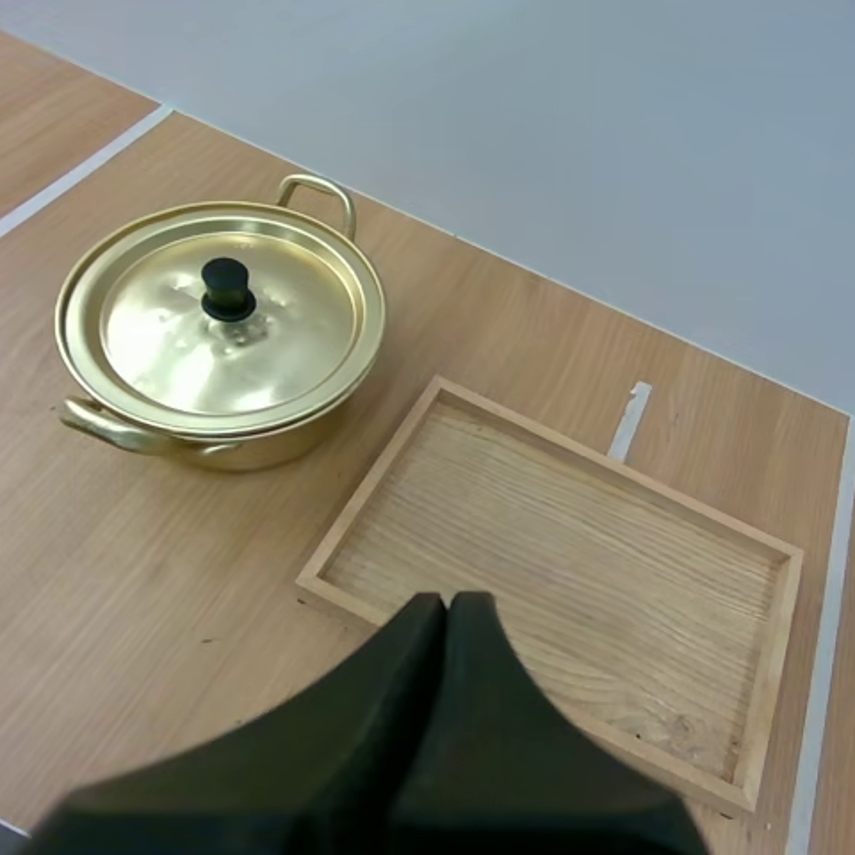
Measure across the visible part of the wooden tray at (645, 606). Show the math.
True span ≈ 25.9 cm
Edge pixels: (368, 473), (777, 691)
Span in pixels = √((777 − 368)² + (691 − 473)²) = 463 px
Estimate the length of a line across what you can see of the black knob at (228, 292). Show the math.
True span ≈ 3.3 cm
Edge pixels: (228, 259), (228, 321)
Span in pixels = 321 − 259 = 62 px
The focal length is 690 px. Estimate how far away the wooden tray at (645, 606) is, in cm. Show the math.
Distance = focal length × true span ÷ span in pixels = 690 × 25.9 ÷ 463 = 38.6 cm
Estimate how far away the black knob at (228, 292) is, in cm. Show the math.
Distance = focal length × true span ÷ span in pixels = 690 × 3.3 ÷ 62 = 36.7 cm
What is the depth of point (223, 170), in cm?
53.6
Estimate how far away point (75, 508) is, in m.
0.376
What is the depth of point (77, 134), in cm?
52.4
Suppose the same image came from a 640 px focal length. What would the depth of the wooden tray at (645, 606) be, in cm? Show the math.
Distance = focal length × true span ÷ span in pixels = 640 × 25.9 ÷ 463 = 35.8 cm
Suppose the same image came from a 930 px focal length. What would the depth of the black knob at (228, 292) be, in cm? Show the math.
Distance = focal length × true span ÷ span in pixels = 930 × 3.3 ÷ 62 = 49.5 cm
